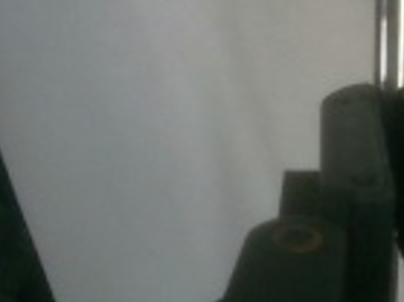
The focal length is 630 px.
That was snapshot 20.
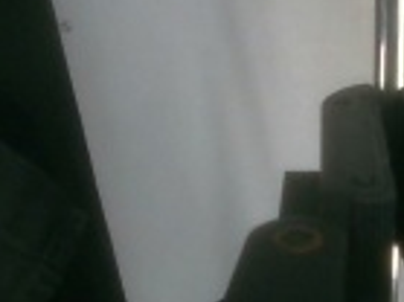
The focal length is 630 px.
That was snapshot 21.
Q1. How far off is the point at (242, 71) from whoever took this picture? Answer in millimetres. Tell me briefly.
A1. It's 174 mm away.

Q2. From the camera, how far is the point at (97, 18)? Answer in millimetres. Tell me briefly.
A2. About 175 mm.

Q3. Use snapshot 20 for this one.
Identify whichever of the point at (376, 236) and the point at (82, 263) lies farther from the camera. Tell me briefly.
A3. The point at (82, 263).

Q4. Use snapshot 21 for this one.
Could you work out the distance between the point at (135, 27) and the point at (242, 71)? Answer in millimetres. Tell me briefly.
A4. That's roughly 31 mm.

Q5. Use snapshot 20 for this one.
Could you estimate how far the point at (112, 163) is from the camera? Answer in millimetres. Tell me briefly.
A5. 177 mm, roughly.

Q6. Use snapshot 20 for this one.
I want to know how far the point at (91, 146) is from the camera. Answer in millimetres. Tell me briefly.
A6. Close to 177 mm.

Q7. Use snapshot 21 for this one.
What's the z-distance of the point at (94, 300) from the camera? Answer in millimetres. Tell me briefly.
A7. I'd say 237 mm.

